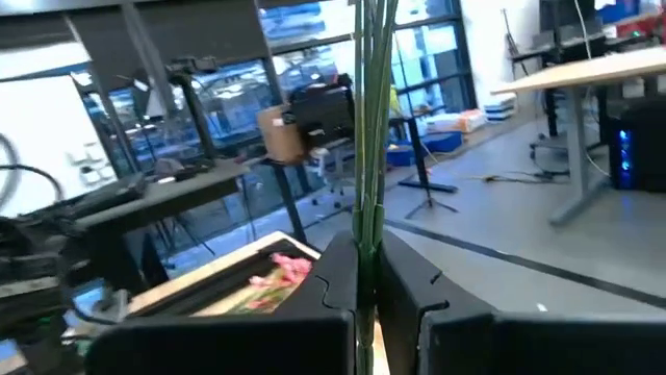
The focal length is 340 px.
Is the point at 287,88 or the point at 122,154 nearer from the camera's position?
the point at 122,154

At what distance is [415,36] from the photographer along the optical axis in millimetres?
4542

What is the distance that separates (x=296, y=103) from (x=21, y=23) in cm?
224.1

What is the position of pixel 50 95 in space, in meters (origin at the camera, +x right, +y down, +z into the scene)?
(-2.062, -0.657, 2.393)

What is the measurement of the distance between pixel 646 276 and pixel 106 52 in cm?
388.0

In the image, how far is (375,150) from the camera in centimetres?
9.4

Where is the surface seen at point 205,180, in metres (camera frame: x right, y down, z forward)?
(-0.360, -0.018, 0.911)

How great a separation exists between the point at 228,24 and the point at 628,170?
351.4cm

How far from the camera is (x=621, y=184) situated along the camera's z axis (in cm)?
229.8

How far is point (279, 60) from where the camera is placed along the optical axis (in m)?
3.715

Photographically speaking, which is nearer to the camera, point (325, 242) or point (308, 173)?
point (325, 242)

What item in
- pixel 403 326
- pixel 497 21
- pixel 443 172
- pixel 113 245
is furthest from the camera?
pixel 497 21

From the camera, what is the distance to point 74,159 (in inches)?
97.00

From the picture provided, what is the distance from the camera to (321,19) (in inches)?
155.29

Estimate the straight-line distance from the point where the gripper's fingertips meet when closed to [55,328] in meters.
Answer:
0.552

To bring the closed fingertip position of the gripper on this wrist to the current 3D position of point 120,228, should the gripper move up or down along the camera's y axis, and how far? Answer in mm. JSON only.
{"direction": "down", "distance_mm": 78}

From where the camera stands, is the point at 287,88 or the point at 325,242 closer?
the point at 325,242

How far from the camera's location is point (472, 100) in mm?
4936

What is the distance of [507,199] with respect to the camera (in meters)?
2.592

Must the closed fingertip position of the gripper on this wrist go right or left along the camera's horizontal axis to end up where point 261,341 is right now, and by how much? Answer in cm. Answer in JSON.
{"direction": "left", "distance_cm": 1.9}

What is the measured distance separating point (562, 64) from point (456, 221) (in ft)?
5.239

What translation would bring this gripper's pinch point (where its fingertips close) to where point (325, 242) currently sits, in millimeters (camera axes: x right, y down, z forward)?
(-122, 423, 2628)

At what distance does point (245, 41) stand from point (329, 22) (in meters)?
1.142

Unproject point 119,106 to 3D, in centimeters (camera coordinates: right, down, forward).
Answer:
(-189.3, -69.4, 288.9)

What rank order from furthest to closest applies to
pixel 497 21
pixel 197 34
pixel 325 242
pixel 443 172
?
1. pixel 497 21
2. pixel 443 172
3. pixel 197 34
4. pixel 325 242

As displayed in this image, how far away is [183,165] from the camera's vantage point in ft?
3.857

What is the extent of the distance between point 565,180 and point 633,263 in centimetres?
117.3
